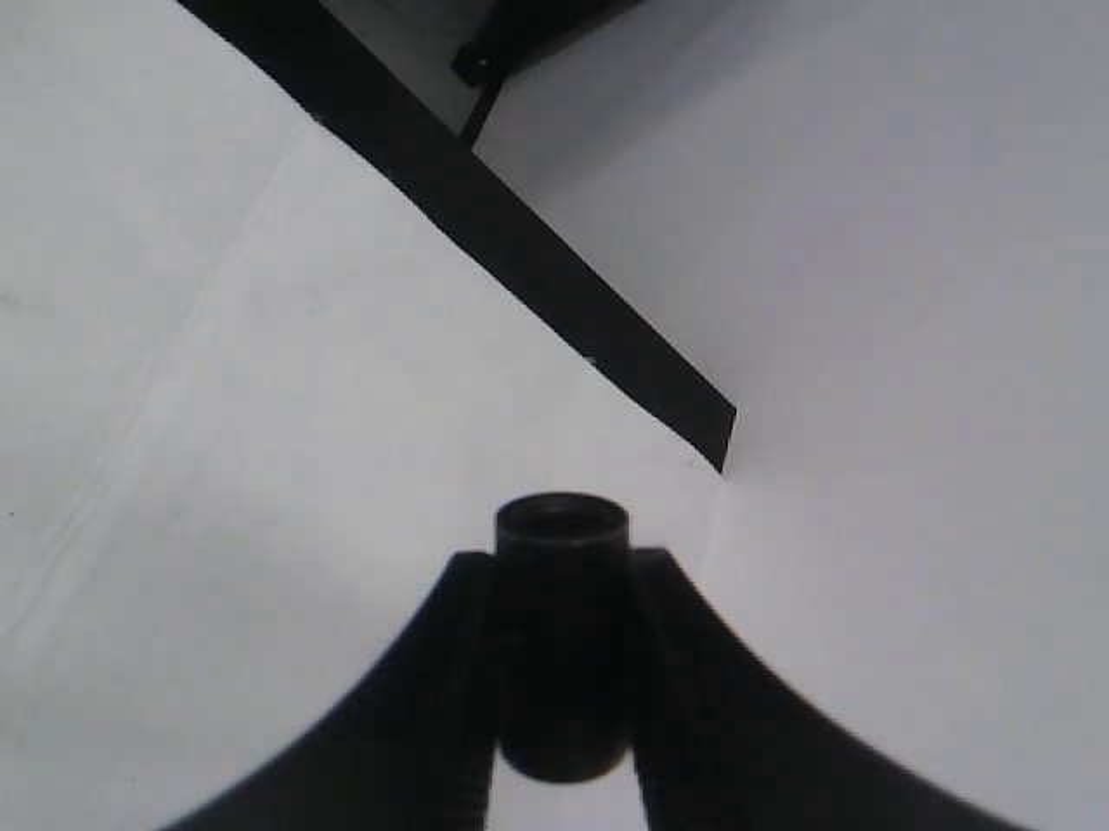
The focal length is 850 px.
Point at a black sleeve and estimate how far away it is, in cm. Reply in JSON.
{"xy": [560, 658], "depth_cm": 10.9}
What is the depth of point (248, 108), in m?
0.411
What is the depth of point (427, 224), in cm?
47.6
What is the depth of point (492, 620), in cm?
10.6
